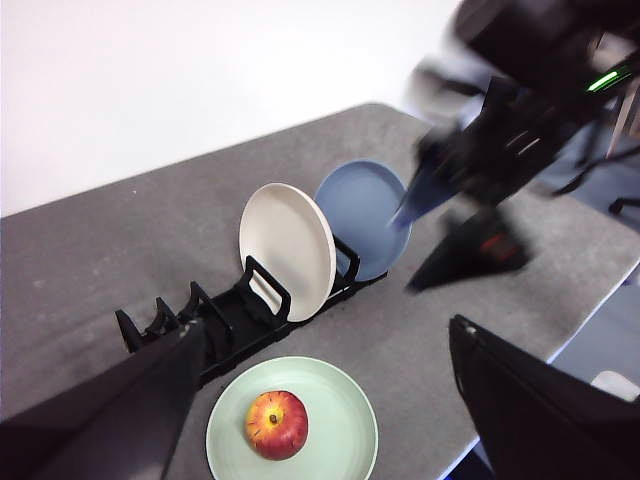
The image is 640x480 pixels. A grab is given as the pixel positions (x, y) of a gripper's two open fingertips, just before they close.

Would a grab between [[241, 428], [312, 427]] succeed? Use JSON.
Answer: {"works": true}

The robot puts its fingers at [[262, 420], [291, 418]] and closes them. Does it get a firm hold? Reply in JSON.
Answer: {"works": false, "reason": "too_narrow"}

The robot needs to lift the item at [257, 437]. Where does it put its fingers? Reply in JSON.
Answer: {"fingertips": [[237, 429], [316, 427]]}

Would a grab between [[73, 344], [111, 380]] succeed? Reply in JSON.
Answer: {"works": false, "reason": "misses"}

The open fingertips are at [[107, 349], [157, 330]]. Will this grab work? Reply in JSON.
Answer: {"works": true}

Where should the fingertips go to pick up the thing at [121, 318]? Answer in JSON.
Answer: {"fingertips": [[119, 346], [145, 331]]}

